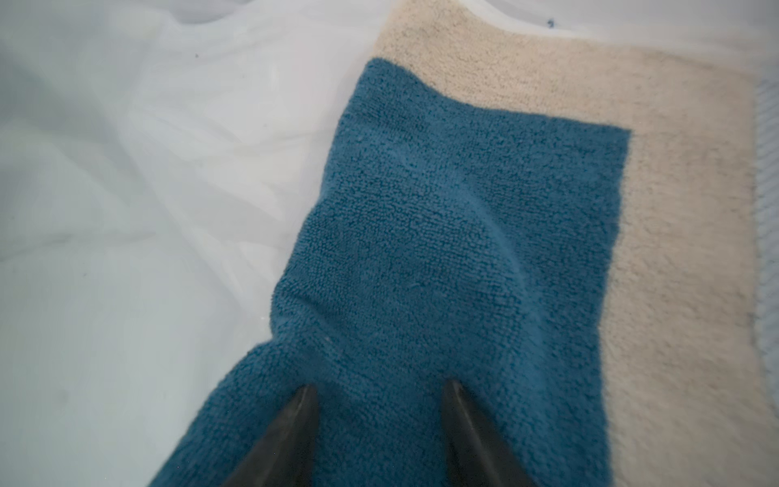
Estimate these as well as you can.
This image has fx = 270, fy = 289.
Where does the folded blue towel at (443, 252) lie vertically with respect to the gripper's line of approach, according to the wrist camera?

For the arm to point straight at the folded blue towel at (443, 252), its up/down shift in the gripper's own frame is 3.6 cm up.

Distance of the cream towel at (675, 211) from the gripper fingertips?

The cream towel at (675, 211) lies roughly 12.9 cm from the fingertips.

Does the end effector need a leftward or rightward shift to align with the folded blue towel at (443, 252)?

In this image, the folded blue towel at (443, 252) sits on the gripper's right.

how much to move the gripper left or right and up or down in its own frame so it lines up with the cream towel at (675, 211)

To center the cream towel at (675, 211) on the tool axis, the gripper moves 11.3 cm right and 5.1 cm up.

